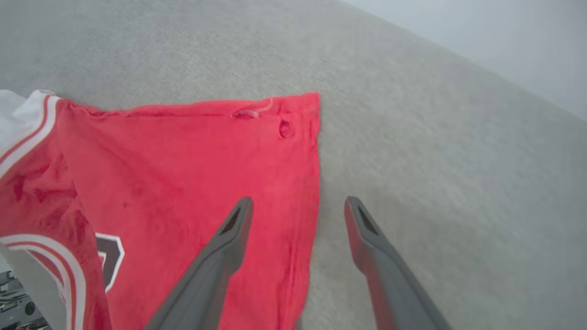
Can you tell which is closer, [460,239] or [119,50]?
[460,239]

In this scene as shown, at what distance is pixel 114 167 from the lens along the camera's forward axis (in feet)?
0.67

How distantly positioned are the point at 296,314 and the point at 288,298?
13 millimetres

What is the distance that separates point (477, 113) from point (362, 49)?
0.448 ft

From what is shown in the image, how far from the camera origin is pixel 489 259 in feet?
0.59

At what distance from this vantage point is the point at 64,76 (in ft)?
0.85

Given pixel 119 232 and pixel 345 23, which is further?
pixel 345 23

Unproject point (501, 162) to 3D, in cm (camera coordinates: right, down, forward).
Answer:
(19.6, -0.2, 20.7)

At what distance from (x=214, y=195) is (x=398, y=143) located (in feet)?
0.58

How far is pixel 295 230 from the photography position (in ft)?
0.61

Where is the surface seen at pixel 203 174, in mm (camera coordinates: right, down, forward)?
(-81, 9, 206)

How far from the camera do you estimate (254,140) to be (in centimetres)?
21.3

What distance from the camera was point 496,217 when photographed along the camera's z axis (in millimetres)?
190

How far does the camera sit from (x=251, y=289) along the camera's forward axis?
171 millimetres

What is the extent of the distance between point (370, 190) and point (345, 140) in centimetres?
5.2

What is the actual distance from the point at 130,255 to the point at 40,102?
0.715 feet

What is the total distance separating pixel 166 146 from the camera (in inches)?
8.48

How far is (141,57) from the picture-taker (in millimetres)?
258

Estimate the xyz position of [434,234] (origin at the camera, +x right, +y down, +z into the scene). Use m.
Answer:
(0.119, 0.059, 0.187)

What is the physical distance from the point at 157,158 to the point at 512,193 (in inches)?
12.89

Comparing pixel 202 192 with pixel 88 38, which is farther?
pixel 88 38
